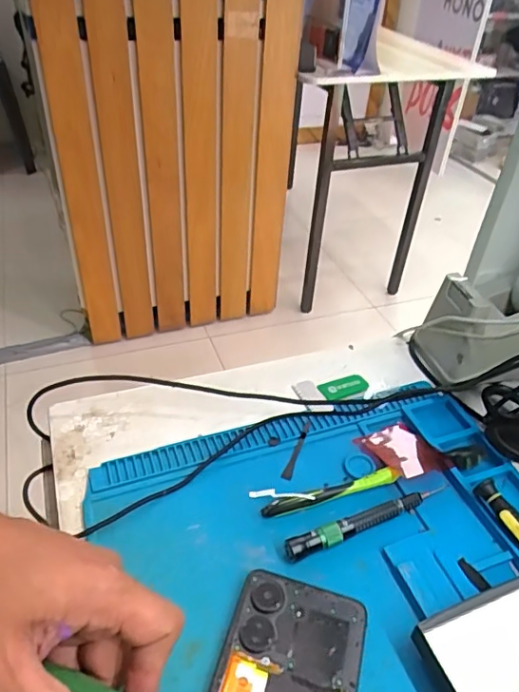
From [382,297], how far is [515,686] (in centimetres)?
175.3

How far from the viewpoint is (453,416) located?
0.47m

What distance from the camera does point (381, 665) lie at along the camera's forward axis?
1.021ft

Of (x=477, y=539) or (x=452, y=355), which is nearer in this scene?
(x=477, y=539)

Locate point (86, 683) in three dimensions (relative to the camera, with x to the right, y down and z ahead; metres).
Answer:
(-0.084, 0.164, 0.260)

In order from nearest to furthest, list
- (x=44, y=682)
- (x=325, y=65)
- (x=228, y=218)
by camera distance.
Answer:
1. (x=44, y=682)
2. (x=325, y=65)
3. (x=228, y=218)

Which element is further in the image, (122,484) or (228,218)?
(228,218)

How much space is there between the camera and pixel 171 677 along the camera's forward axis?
30.3 centimetres

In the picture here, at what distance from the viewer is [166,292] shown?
1710mm

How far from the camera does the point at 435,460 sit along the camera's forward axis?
0.43 meters

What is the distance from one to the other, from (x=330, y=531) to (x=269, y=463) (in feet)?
0.26

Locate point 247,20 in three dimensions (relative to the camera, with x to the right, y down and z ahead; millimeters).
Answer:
(-26, -705, 1161)

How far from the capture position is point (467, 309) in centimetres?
45.8

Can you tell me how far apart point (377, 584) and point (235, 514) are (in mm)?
107

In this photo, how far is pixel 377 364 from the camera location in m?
0.52

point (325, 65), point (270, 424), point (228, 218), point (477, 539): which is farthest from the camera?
point (228, 218)

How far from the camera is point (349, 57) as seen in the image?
1.33m

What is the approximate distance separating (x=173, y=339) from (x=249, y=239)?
16.20 inches

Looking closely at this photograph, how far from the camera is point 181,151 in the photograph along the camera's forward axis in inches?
51.99

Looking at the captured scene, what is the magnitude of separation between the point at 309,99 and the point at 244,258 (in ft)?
3.95

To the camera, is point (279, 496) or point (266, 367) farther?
point (266, 367)

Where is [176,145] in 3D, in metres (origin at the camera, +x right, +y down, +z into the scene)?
(-0.209, -0.503, 1.347)

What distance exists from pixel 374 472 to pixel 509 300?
0.735 feet
